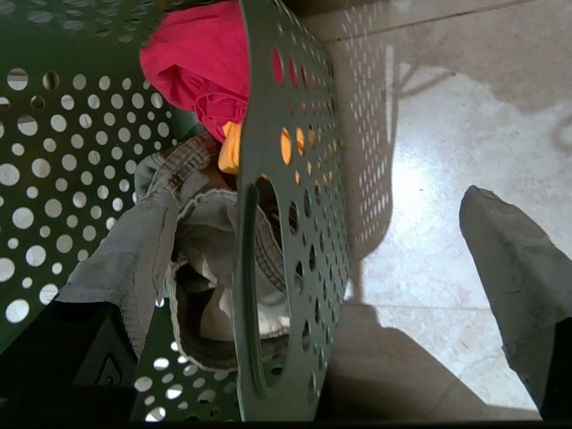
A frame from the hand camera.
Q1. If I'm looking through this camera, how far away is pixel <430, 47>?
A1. 42.3 centimetres

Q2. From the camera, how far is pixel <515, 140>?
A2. 41.8 centimetres

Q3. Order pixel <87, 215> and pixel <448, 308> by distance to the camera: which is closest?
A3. pixel <87, 215>

